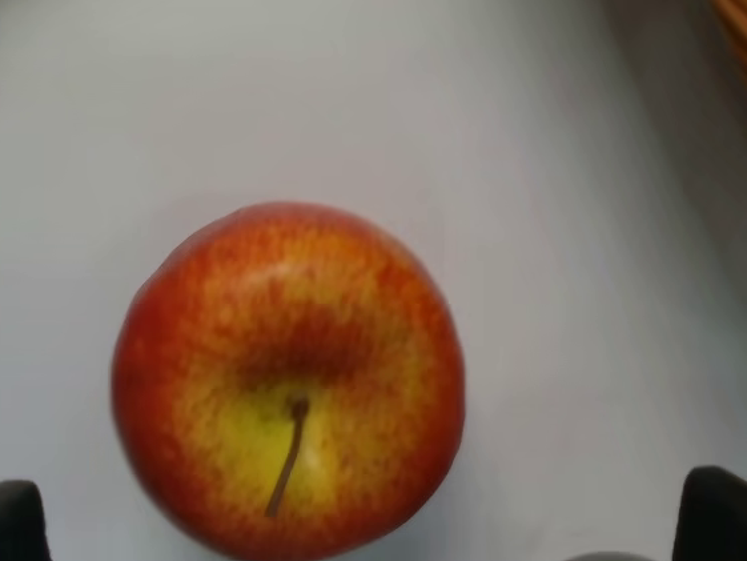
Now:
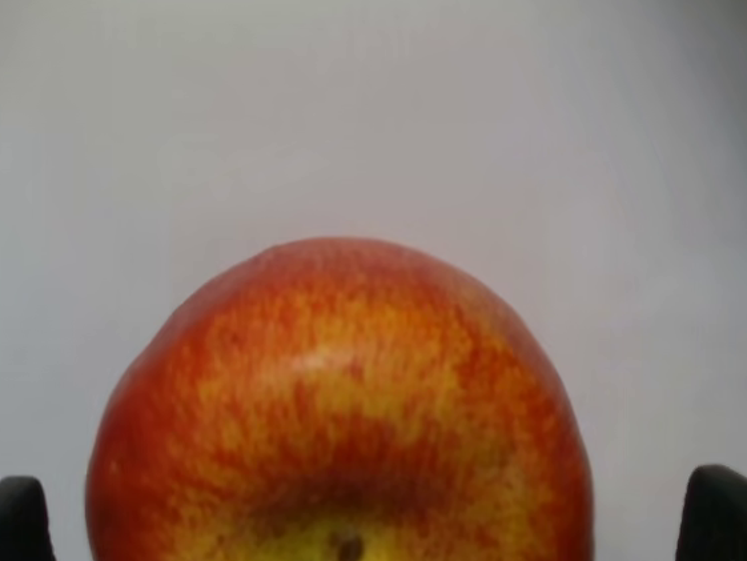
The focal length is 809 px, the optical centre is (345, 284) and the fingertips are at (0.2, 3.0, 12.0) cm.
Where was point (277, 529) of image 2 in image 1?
[252, 386]
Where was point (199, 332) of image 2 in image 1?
[202, 251]
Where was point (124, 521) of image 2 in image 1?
[145, 379]
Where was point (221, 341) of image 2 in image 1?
[219, 255]
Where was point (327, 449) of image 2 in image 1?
[290, 325]
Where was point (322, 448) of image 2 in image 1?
[286, 324]
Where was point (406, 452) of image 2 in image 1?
[342, 329]
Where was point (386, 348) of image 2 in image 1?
[330, 260]
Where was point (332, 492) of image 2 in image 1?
[291, 357]
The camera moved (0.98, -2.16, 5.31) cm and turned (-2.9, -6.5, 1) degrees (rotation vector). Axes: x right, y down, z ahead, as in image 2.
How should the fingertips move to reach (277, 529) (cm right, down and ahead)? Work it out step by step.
Match in image 1: (252, 386)
Lens distortion: small
With the camera's turn undone = (252, 386) rotated by (2.9, 6.5, -1) degrees = (346, 345)
Shift in y = 345 - 529 = -184 px
Pixels from centre = 345 - 284 = 61 px
Depth = (focal length * move down - pixels from centre * move ahead) / shift = (809 * (-2.16) - 61 * 5.31) / (-184) = (-1747.44 - 323.91) / (-184) = -2071.35 / (-184) = 11.3 cm
Right of the camera = (x - centre x) * depth / focal length = (277 - 345) * 11.3 / 809 = -0.9 cm
Down from the camera = (y - centre y) * depth / focal length = (529 - 284) * 11.3 / 809 = 3.4 cm
From the fingertips = (right, down, depth) - fingertips = (-0.9, 3.4, 11.3) - (0.2, 3.0, 12.0) = (-1.1, 0.4, -0.7) cm
Between the fingers? yes
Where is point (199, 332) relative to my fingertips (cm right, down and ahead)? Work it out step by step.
Match in image 1: (202, 251)
Lens distortion: small
With the camera's turn undone = (202, 251) rotated by (2.9, 6.5, -1) degrees = (294, 212)
Shift in y = 212 - 332 = -120 px
Pixels from centre = 212 - 284 = -72 px
Depth = (focal length * move down - pixels from centre * move ahead) / shift = (809 * (-2.16) - (-72) * 5.31) / (-120) = (-1747.44 - (-382.32)) / (-120) = -1365.12 / (-120) = 11.4 cm
Right of the camera = (x - centre x) * depth / focal length = (199 - 345) * 11.4 / 809 = -2.1 cm
Down from the camera = (y - centre y) * depth / focal length = (332 - 284) * 11.4 / 809 = 0.7 cm
From the fingertips = (right, down, depth) - fingertips = (-2.1, 0.7, 11.4) - (0.2, 3.0, 12.0) = (-2.3, -2.3, -0.6) cm
Between the fingers? no
